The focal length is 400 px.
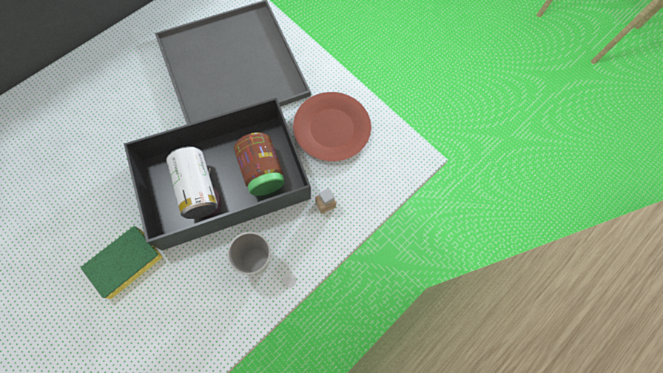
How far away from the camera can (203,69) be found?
0.89 m

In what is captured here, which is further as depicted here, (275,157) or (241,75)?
(241,75)

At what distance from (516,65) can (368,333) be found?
4.995 feet

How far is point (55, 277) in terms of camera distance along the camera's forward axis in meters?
0.73

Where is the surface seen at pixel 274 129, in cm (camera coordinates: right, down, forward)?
(-12.0, -12.2, 84.6)

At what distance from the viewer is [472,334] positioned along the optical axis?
71.2 centimetres

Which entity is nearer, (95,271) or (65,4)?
(95,271)

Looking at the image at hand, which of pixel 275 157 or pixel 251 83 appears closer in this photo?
pixel 275 157

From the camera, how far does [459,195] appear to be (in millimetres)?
1797

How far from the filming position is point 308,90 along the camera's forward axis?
0.86 m

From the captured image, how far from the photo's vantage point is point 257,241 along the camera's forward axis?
0.72 meters

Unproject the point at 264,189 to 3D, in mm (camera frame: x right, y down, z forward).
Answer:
(-129, 6, 764)

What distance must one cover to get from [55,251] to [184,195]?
28.2cm

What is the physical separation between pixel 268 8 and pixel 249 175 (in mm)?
445

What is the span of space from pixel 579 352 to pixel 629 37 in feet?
7.89

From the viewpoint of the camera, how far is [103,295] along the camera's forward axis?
0.69 m

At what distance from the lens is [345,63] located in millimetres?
2014
